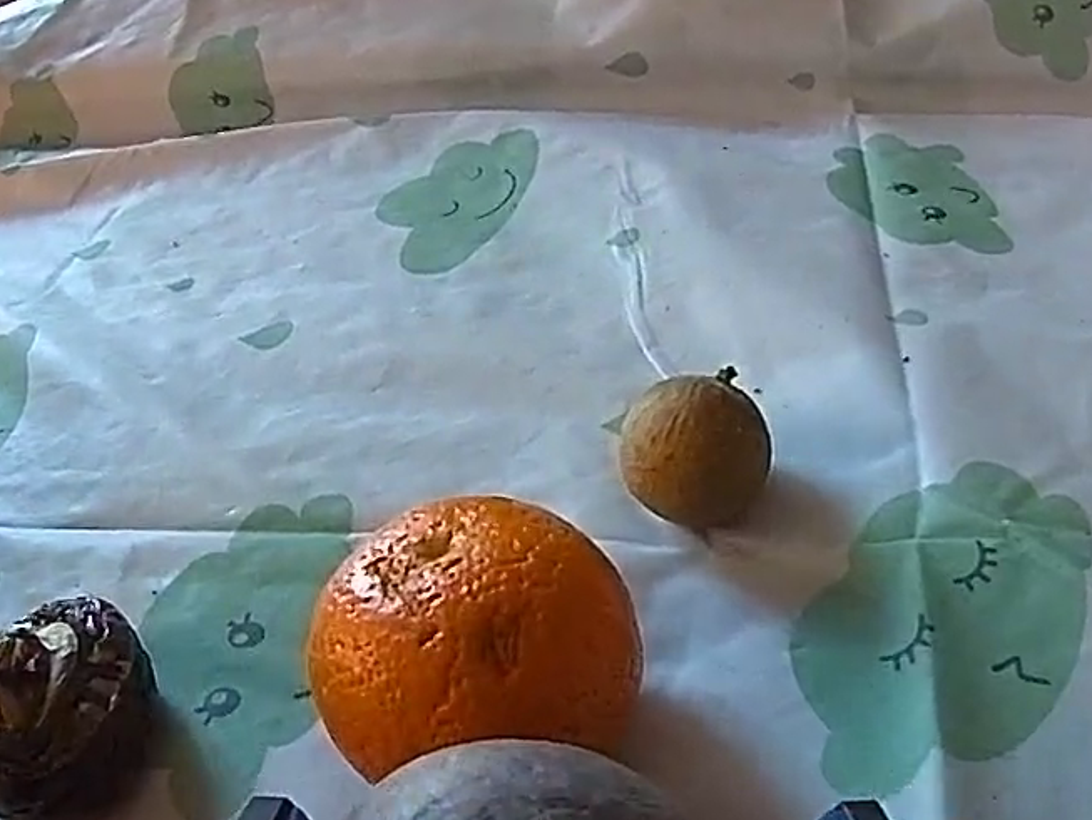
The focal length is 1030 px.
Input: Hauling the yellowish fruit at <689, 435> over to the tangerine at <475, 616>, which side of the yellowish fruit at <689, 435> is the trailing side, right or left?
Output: right
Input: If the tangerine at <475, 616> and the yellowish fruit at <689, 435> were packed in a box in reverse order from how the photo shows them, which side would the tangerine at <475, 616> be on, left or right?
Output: right
